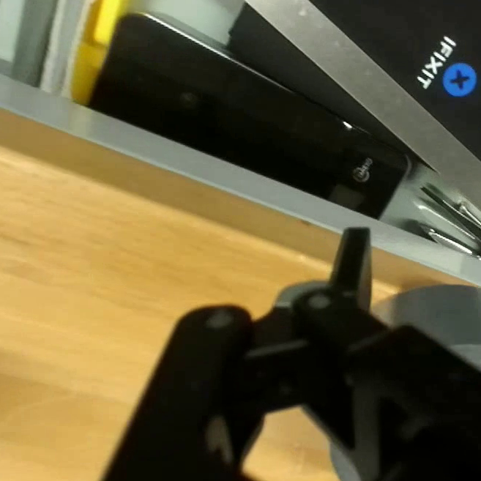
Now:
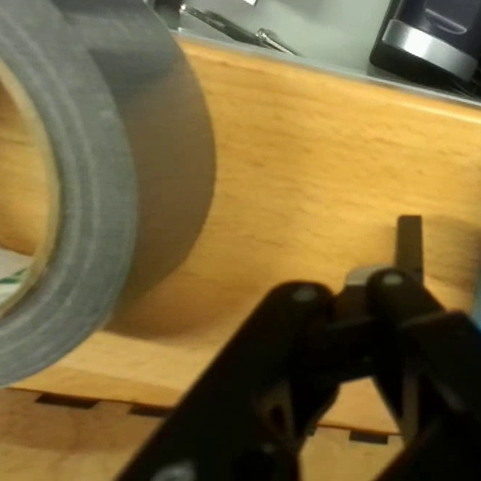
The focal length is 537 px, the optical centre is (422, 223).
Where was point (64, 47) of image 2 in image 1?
out of view
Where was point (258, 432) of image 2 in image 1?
on the gripper
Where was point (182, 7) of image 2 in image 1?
[407, 180]
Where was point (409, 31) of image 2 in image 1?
out of view
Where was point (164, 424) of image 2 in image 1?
on the gripper
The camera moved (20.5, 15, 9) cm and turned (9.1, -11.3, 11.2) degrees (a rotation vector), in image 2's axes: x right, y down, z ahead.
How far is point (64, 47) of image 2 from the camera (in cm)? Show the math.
Match in image 1: out of view, so can't triangulate
Depth: about 11.4 cm
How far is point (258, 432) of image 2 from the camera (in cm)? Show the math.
Match in image 1: it moves with the camera, so can't triangulate
Depth: about 8.0 cm
